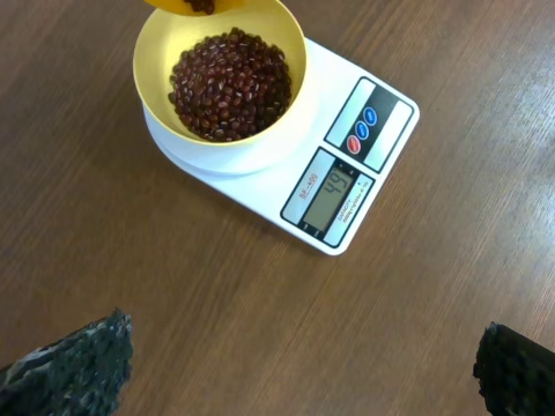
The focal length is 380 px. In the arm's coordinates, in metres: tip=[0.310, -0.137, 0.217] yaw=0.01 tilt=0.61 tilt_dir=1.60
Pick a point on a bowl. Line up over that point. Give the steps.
Bowl: at (172, 32)
Where the gripper would land: (312, 288)
Error right in the image ≈ -0.106 m
Error up in the image ≈ 0.190 m
Image right, in the arm's axes = (cos(yaw), sin(yaw)) = (cos(0.01), sin(0.01)) = (1.000, 0.010)
Image up, in the arm's axes = (-sin(yaw), cos(yaw)) = (-0.010, 1.000)
Move = error right × image right + error up × image up = -0.106 × (1.000, 0.010) + 0.190 × (-0.010, 1.000) = (-0.108, 0.189) m
New position = tip + move = (0.310, -0.137) + (-0.108, 0.189) = (0.202, 0.052) m
Length of the move = √((-0.108)² + 0.189²) = 0.218 m
Lined up already (within 0.02 m)? 0.218 ≥ 0.02, so no
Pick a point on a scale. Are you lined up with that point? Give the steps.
Scale: at (305, 177)
Where the gripper would land: (312, 288)
Error right in the image ≈ -0.006 m
Error up in the image ≈ 0.091 m
Image right, in the arm's axes = (cos(yaw), sin(yaw)) = (cos(0.01), sin(0.01)) = (1.000, 0.010)
Image up, in the arm's axes = (-sin(yaw), cos(yaw)) = (-0.010, 1.000)
Move = error right × image right + error up × image up = -0.006 × (1.000, 0.010) + 0.091 × (-0.010, 1.000) = (-0.007, 0.091) m
New position = tip + move = (0.310, -0.137) + (-0.007, 0.091) = (0.303, -0.046) m
Length of the move = √((-0.007)² + 0.091²) = 0.091 m
Lined up (within 0.02 m)? 0.091 ≥ 0.02, so no
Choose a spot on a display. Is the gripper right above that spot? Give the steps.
Display: at (318, 215)
Where the gripper would land: (312, 288)
Error right in the image ≈ 0.005 m
Error up in the image ≈ 0.060 m
Image right, in the arm's axes = (cos(yaw), sin(yaw)) = (cos(0.01), sin(0.01)) = (1.000, 0.010)
Image up, in the arm's axes = (-sin(yaw), cos(yaw)) = (-0.010, 1.000)
Move = error right × image right + error up × image up = 0.005 × (1.000, 0.010) + 0.060 × (-0.010, 1.000) = (0.004, 0.060) m
New position = tip + move = (0.310, -0.137) + (0.004, 0.060) = (0.314, -0.077) m
Length of the move = √(0.004² + 0.060²) = 0.060 m
Lined up (within 0.02 m)? 0.060 ≥ 0.02, so no
